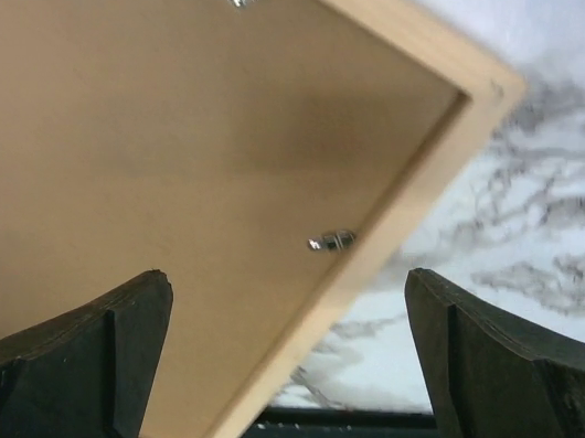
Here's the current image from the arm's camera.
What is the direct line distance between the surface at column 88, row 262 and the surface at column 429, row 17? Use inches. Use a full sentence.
A string stretched from the surface at column 88, row 262 to the surface at column 429, row 17 would measure 8.4 inches.
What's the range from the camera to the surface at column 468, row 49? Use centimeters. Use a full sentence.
The depth of the surface at column 468, row 49 is 17.1 centimeters.
